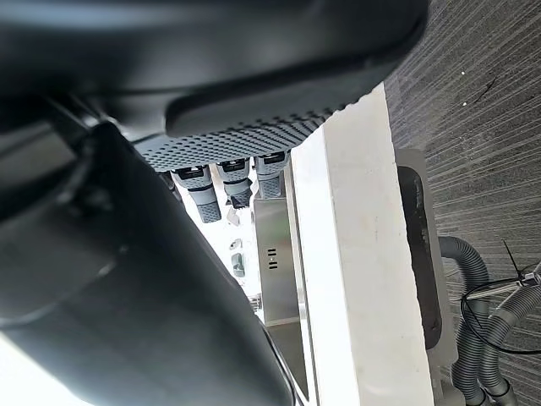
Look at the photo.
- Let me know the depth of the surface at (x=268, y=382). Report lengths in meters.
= 0.084
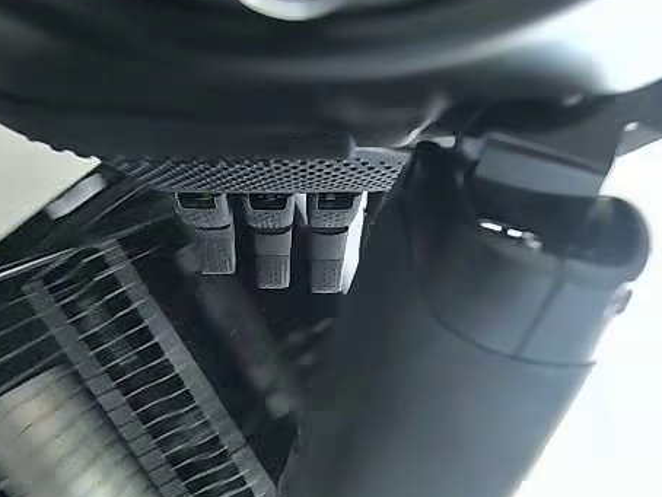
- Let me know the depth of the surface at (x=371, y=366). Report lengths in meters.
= 0.079
